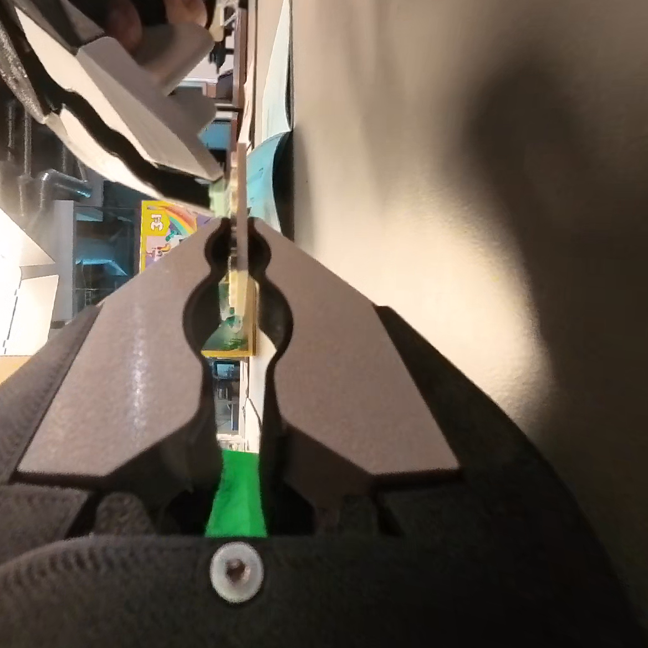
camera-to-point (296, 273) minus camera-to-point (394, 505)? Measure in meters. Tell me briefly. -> The extra depth of point (296, 273) over point (394, 505) is 0.040 metres.
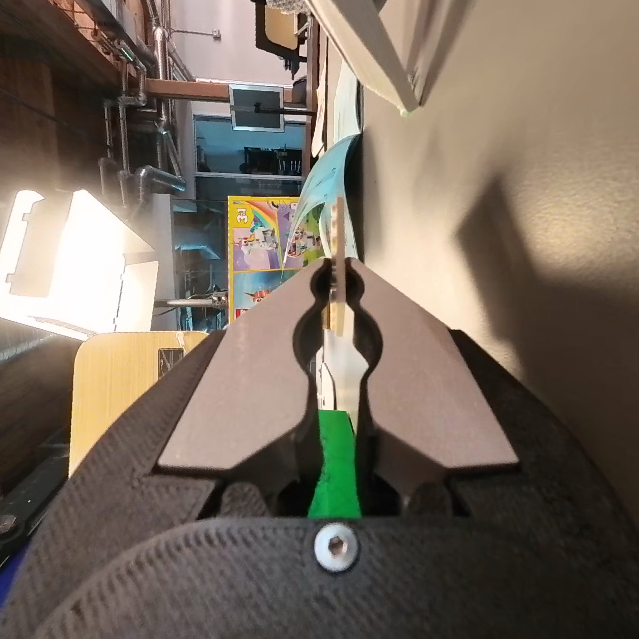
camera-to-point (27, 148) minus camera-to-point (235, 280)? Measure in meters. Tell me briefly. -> The extra depth of point (27, 148) over point (235, 280) is 3.124 metres.
